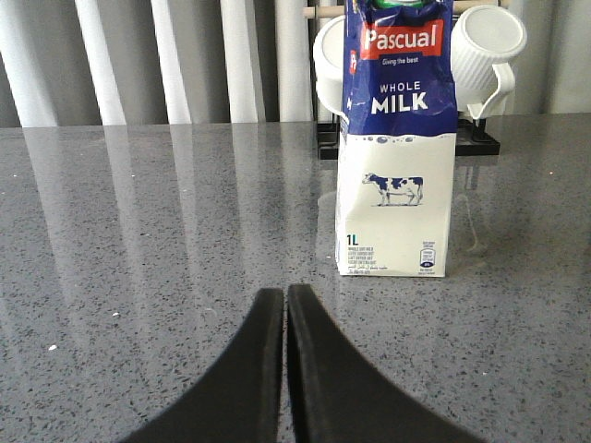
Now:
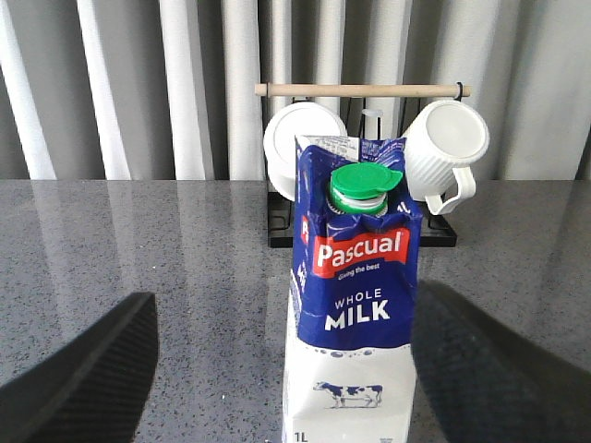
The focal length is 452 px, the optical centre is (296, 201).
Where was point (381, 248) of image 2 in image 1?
[419, 43]
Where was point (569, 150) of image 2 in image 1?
out of view
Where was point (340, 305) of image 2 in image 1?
[384, 89]
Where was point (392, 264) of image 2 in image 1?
[429, 58]
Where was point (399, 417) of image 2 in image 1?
[439, 217]
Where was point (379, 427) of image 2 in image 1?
[421, 229]
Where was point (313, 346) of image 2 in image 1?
[361, 135]
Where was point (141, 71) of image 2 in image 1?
[200, 19]
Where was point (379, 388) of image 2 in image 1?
[420, 180]
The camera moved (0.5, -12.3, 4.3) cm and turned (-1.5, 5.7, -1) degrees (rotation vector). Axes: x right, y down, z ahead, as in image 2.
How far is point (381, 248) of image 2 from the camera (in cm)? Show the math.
Match in image 1: (419, 43)
Lens distortion: small
Without the rotation = (419, 43) rotated by (1.5, -5.7, 1) degrees = (376, 35)
Disparity in y = 35 - 248 = -213 px
Pixels from centre = 35 - 201 = -166 px
Depth = (focal length * move down - pixels from centre * move ahead) / disparity = (452 * (-12.3) - (-166) * 4.3) / (-213) = (-5559.6 - (-713.8)) / (-213) = -4845.8 / (-213) = 22.8 cm
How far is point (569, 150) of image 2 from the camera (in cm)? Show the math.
Match in image 1: out of view, so can't triangulate
Depth: about 69.8 cm
